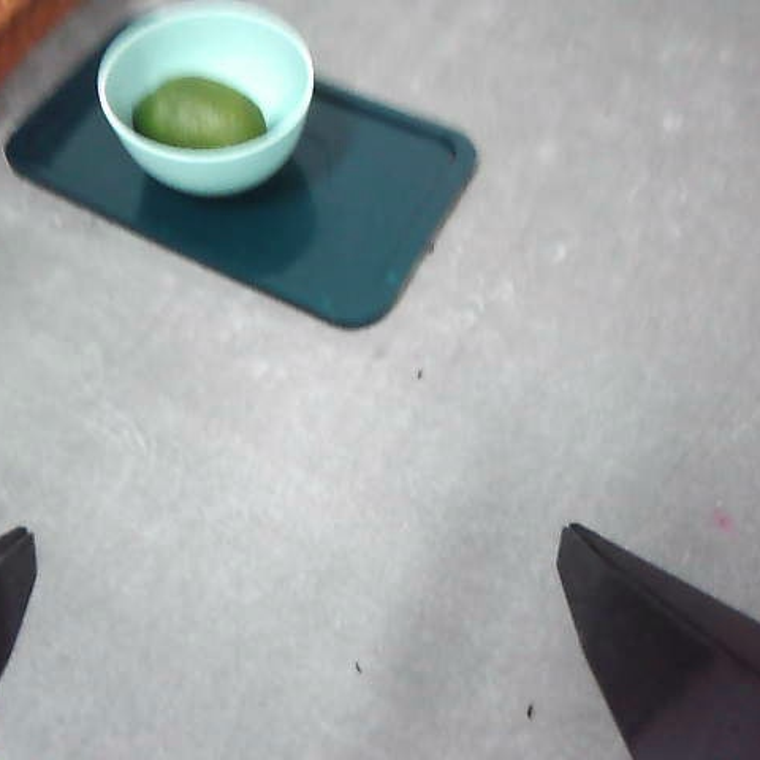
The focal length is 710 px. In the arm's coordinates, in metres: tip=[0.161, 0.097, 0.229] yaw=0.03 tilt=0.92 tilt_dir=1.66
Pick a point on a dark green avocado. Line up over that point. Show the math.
Dark green avocado: at (198, 114)
Where the gripper would land: (328, 710)
Error right in the image ≈ -0.068 m
Error up in the image ≈ 0.296 m
Image right, in the arm's axes = (cos(yaw), sin(yaw)) = (cos(0.03), sin(0.03)) = (1.000, 0.030)
Image up, in the arm's axes = (-sin(yaw), cos(yaw)) = (-0.030, 1.000)
Move = error right × image right + error up × image up = -0.068 × (1.000, 0.030) + 0.296 × (-0.030, 1.000) = (-0.077, 0.294) m
Goal = tip + move = (0.161, 0.097) + (-0.077, 0.294) = (0.084, 0.391) m
Length of the move = √((-0.077)² + 0.294²) = 0.304 m
Lined up before the move (within 0.02 m)? 0.304 ≥ 0.02, so no
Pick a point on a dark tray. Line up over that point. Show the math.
Dark tray: at (361, 220)
Where the gripper would land: (328, 710)
Error right in the image ≈ 0.023 m
Error up in the image ≈ 0.265 m
Image right, in the arm's axes = (cos(yaw), sin(yaw)) = (cos(0.03), sin(0.03)) = (1.000, 0.030)
Image up, in the arm's axes = (-sin(yaw), cos(yaw)) = (-0.030, 1.000)
Move = error right × image right + error up × image up = 0.023 × (1.000, 0.030) + 0.265 × (-0.030, 1.000) = (0.015, 0.266) m
Goal = tip + move = (0.161, 0.097) + (0.015, 0.266) = (0.176, 0.363) m
Length of the move = √(0.015² + 0.266²) = 0.266 m
Lined up before the move (within 0.02 m)? 0.266 ≥ 0.02, so no
